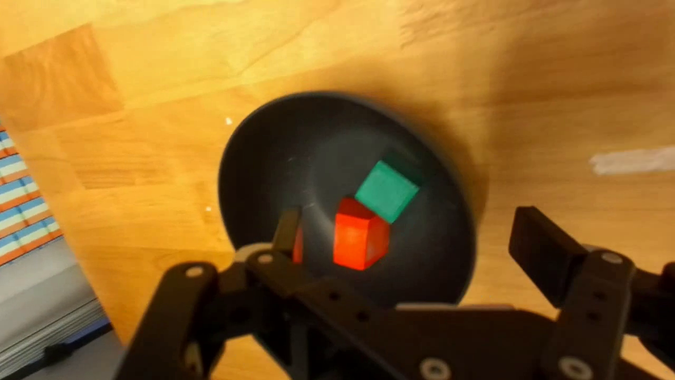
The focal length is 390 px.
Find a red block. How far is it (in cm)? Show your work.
Position in the image: (360, 238)
Endpoints: (359, 270), (363, 206)
Apparent size = √((363 - 359)² + (270 - 206)²) = 64 px
Real size ≈ 4.5 cm
Distance from the camera = focal length · real size / apparent size = 390 · 4.5 / 64 = 27.4 cm
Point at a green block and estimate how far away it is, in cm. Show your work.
Position in the image: (387, 191)
Endpoints: (366, 177), (406, 206)
Apparent size = √((406 - 366)² + (206 - 177)²) = 49 px
Real size ≈ 3.3 cm
Distance from the camera = focal length · real size / apparent size = 390 · 3.3 / 49 = 26.3 cm
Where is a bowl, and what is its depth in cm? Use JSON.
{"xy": [327, 132], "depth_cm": 27.4}
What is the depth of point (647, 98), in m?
0.20
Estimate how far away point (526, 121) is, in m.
0.23
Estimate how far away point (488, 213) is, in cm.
25.9
